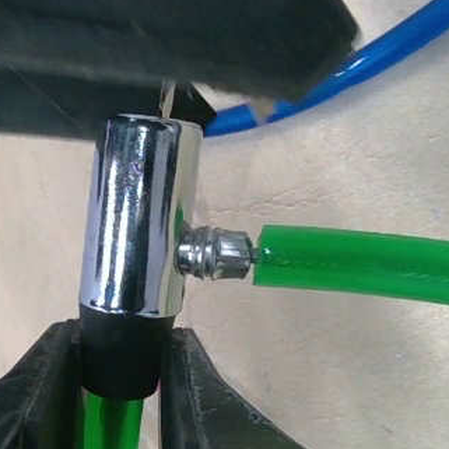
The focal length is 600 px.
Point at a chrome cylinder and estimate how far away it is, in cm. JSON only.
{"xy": [147, 150], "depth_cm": 11.4}
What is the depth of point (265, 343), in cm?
27.1
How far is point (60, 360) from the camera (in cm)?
11.5
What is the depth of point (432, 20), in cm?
20.7
